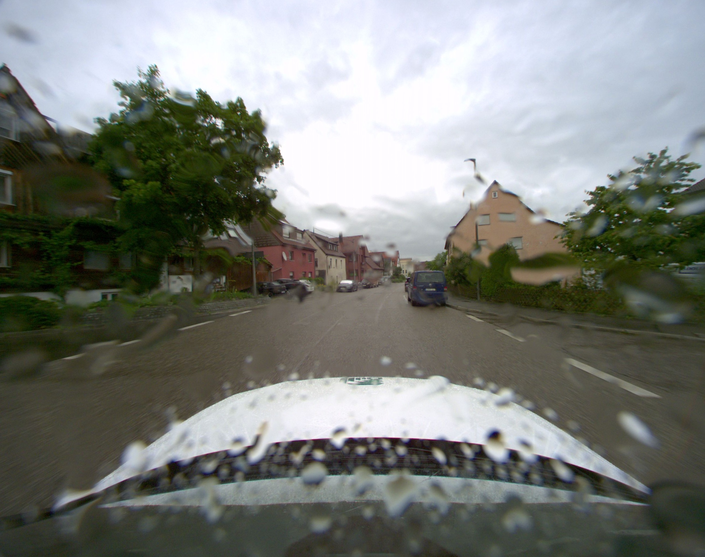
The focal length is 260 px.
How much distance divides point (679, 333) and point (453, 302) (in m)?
8.66

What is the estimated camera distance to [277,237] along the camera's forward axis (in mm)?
29191

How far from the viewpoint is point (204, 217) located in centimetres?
1289

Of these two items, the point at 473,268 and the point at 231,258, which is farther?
the point at 231,258

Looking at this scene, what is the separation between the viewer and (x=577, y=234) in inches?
622

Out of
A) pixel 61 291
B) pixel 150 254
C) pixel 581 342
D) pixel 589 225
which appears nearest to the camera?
pixel 581 342

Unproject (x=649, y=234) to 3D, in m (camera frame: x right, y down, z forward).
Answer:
(10.75, -1.55, 9.70)

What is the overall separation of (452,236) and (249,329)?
24.4m

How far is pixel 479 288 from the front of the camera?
15.2 meters

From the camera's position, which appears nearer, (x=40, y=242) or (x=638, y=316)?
(x=638, y=316)

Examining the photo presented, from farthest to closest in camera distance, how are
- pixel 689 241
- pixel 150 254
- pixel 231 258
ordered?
pixel 231 258 → pixel 150 254 → pixel 689 241

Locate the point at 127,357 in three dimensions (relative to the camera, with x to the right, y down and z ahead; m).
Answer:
(-4.65, 1.60, 5.33)

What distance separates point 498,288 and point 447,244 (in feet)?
70.1

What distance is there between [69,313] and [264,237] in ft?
70.8

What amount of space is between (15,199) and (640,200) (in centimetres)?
2640

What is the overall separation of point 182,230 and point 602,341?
51.0 ft

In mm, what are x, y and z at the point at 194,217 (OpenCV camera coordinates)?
(-7915, -2844, 12851)

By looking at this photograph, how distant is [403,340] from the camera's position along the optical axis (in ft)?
21.5

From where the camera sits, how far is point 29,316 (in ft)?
25.6

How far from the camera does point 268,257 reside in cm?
2947

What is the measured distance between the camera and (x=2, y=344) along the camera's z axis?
751cm

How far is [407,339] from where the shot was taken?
6.72 metres
